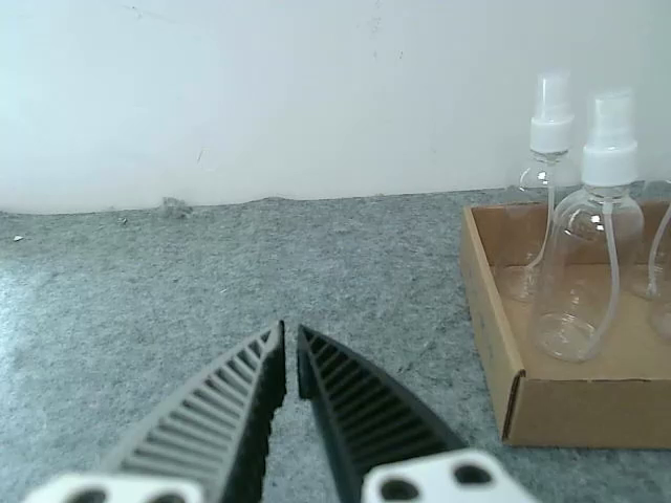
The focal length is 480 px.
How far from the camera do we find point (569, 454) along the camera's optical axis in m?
0.283

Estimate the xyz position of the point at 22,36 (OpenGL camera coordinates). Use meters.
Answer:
(-0.336, 0.236, -0.524)

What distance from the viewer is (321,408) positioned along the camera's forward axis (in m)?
0.104

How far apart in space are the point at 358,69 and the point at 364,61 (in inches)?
0.43

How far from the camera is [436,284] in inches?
17.58

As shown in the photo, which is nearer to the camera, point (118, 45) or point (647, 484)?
point (647, 484)

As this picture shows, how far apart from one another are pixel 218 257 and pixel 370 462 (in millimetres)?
437

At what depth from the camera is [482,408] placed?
1.107ft

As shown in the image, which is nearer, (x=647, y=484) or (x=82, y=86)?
(x=647, y=484)

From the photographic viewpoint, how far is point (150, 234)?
0.543m

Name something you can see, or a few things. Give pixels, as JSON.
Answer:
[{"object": "box wall", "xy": [488, 304]}]

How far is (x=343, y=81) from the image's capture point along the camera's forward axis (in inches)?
20.78

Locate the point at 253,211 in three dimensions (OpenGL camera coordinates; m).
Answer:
(-0.089, 0.047, -0.562)

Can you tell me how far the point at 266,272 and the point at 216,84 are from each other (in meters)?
0.229

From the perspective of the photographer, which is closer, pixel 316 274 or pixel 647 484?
pixel 647 484

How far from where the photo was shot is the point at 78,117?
57.6cm

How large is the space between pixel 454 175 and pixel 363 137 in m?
0.123

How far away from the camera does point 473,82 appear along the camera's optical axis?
516 millimetres
